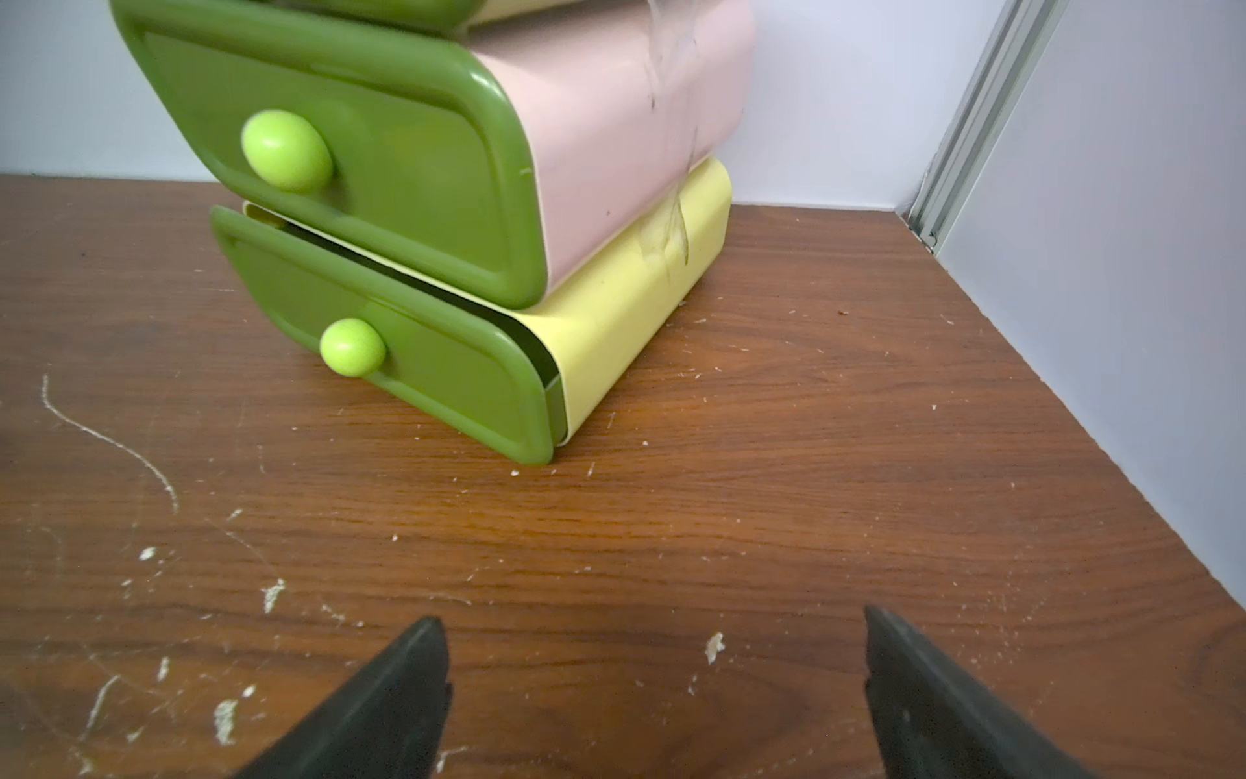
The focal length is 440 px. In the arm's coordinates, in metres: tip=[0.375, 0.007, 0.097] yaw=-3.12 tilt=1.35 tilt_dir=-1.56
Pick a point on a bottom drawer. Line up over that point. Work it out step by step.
Bottom drawer: pixel (508, 374)
Where the gripper would land: (626, 746)
Gap right in the image ≈ -0.053 m
Gap up in the image ≈ 0.094 m
Image right, in the arm's axes = (cos(yaw), sin(yaw)) = (cos(-3.12), sin(-3.12)) = (-1.000, -0.022)
Image up, in the arm's axes = (-sin(yaw), cos(yaw)) = (0.022, -1.000)
Move = gap right · image right + gap up · image up = -0.053 · (-1.000, -0.022) + 0.094 · (0.022, -1.000) = (0.055, -0.093) m
Target = tip + move = (0.375, 0.007) + (0.055, -0.093) = (0.430, -0.086) m
Length of the move = √(0.055² + (-0.093)²) = 0.108 m
Lined up to begin with (within 0.02 m)? 0.108 ≥ 0.02, so no
